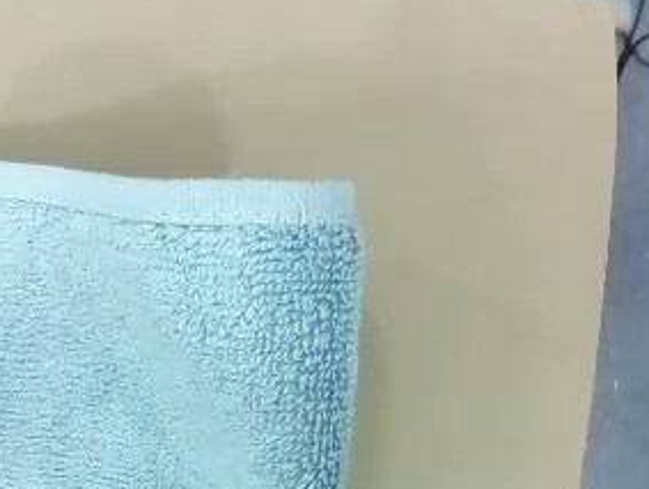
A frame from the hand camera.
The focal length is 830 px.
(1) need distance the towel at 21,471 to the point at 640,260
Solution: About 44.9 inches
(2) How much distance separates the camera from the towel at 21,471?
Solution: About 6.3 inches
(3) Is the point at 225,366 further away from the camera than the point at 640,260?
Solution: No
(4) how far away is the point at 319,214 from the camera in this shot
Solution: About 5.8 inches
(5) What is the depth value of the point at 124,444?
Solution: About 6.3 inches
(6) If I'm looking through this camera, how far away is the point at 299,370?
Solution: About 5.9 inches
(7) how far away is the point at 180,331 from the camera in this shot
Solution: About 6.0 inches
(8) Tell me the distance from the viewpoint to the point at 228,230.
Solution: About 5.9 inches
